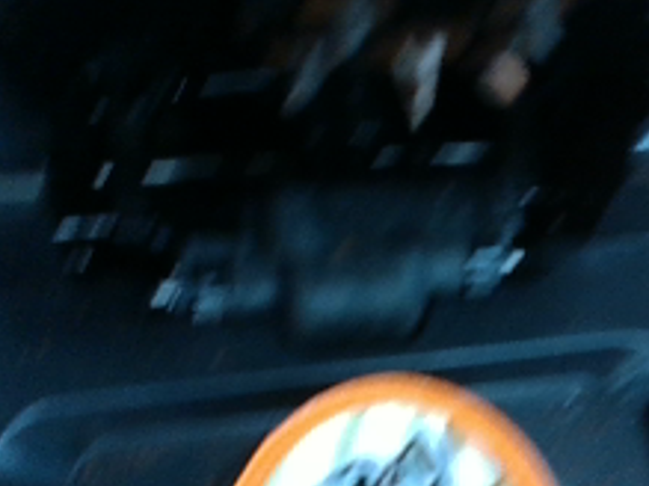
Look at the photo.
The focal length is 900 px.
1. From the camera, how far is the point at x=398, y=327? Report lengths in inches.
Around 5.4 inches.
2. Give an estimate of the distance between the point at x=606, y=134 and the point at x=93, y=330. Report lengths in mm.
Around 80 millimetres.
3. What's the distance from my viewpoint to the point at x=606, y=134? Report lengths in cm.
Around 13.2 centimetres.
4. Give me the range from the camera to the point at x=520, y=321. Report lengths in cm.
Around 14.1 centimetres.
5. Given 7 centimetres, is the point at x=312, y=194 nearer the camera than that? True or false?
False.
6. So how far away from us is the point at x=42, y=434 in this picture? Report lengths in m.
Around 0.129 metres.
